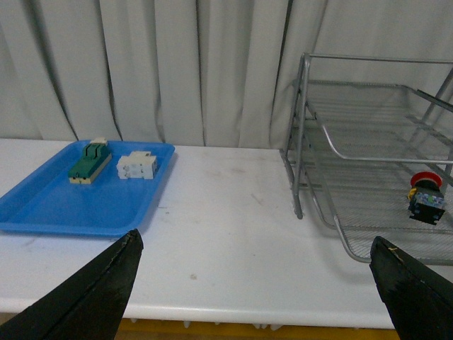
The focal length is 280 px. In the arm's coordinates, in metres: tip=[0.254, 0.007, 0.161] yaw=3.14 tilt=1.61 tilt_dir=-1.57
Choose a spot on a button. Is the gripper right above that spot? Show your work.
Button: at (426, 177)
Going straight down, the gripper lands: below the picture
Offset right in the picture ≈ 0.287 m
Offset up in the picture ≈ 0.276 m
Picture right, in the arm's axes = (cos(yaw), sin(yaw)) = (cos(3.14), sin(3.14)) = (-1.000, 0.002)
Picture up, in the arm's axes = (-sin(yaw), cos(yaw)) = (-0.002, -1.000)
Move = offset right · picture right + offset up · picture up = 0.287 · (-1.000, 0.002) + 0.276 · (-0.002, -1.000) = (-0.288, -0.275) m
New position = tip + move = (0.254, 0.007) + (-0.288, -0.275) = (-0.034, -0.268) m
Distance to move = √((-0.288)² + (-0.275)²) = 0.398 m
Lined up (within 0.02 m)? 0.398 ≥ 0.02, so no
